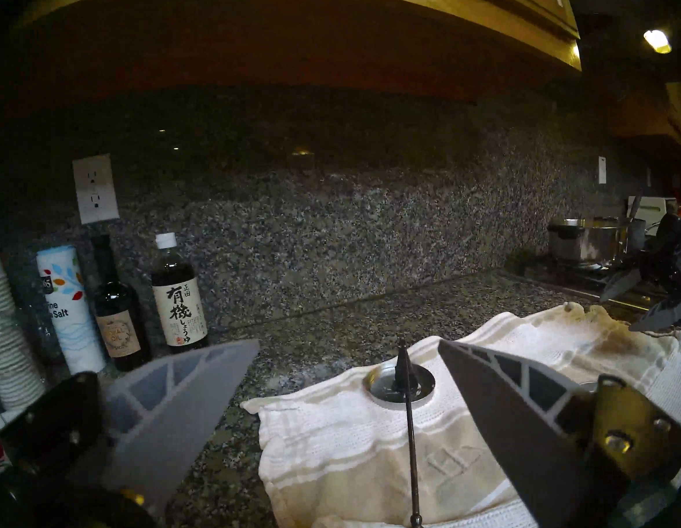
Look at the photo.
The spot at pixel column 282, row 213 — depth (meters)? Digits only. 0.544
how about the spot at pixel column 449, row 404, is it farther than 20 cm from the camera Yep
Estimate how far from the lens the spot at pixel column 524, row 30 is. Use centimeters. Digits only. 35.9
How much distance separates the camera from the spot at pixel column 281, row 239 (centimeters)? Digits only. 55.2
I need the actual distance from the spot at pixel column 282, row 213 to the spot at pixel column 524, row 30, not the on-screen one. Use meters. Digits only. 0.523
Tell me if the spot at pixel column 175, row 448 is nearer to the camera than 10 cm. Yep
